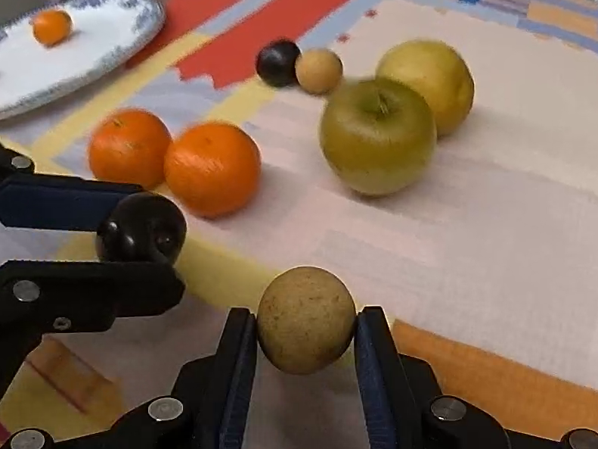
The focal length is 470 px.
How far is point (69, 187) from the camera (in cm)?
13.5
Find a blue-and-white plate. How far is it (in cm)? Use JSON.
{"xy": [110, 24], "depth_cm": 35.6}
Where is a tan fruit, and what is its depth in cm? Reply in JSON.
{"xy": [308, 311], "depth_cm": 10.9}
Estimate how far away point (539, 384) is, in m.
0.137
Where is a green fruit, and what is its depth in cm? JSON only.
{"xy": [375, 127], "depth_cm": 17.3}
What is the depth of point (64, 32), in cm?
33.7
